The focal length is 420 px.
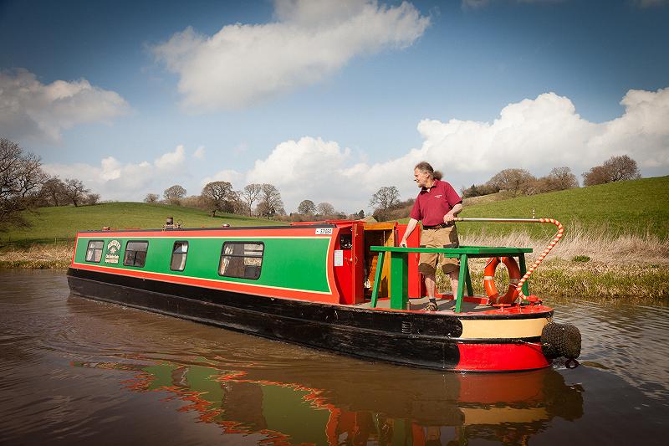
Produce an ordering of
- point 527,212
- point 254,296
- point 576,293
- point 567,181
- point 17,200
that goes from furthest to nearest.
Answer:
1. point 567,181
2. point 527,212
3. point 17,200
4. point 576,293
5. point 254,296

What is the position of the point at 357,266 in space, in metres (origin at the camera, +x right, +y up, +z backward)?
(0.35, -0.67, -6.48)

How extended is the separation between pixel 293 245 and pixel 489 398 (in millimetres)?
3716

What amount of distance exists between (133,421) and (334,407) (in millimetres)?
1987

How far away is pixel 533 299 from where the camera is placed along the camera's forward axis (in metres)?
6.24

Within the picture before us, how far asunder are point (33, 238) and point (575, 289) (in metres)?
34.4

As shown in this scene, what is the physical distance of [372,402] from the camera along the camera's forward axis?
4.51 meters

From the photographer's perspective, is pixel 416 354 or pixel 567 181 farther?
pixel 567 181

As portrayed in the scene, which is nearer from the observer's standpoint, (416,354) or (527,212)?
(416,354)

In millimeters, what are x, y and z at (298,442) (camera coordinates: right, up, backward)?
(-317, -1912, -3672)

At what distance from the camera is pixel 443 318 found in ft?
17.2

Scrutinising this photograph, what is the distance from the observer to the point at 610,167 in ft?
177

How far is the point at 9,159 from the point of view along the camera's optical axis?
27875 millimetres

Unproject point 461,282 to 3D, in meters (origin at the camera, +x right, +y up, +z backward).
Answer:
(1.61, -0.76, -5.36)

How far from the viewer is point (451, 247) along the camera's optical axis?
5.75 m

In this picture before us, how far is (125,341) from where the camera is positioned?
7168 millimetres

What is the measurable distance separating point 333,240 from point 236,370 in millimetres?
2264

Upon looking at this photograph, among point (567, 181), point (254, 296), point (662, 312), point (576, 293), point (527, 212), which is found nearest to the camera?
point (254, 296)

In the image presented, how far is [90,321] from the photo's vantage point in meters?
8.81

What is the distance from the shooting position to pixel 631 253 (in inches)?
612

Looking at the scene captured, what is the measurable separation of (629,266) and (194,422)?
46.9 ft

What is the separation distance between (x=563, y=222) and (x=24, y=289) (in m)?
30.5

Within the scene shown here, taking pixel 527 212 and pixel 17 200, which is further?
pixel 527 212
